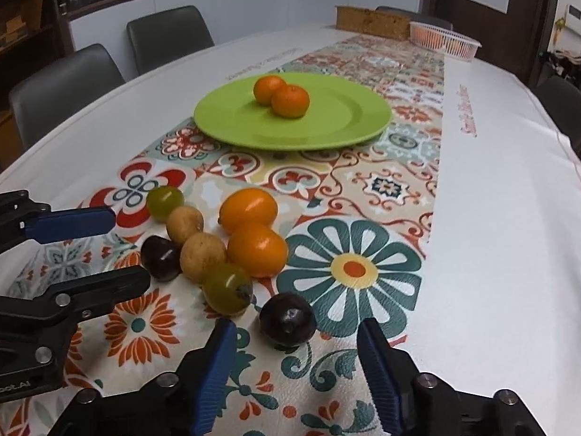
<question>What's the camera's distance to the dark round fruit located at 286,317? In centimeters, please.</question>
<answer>approx. 13.4 cm</answer>
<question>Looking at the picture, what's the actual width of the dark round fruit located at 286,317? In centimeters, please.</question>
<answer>approx. 2.8 cm</answer>
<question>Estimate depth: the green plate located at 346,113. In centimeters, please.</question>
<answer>approx. 30.7 cm</answer>
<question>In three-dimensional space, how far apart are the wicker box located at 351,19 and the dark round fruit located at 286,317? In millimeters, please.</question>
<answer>approx. 1070 mm</answer>
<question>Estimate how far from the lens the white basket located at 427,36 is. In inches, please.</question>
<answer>approx. 27.4 in</answer>
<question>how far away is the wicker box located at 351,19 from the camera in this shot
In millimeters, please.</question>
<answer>approx. 782 mm</answer>
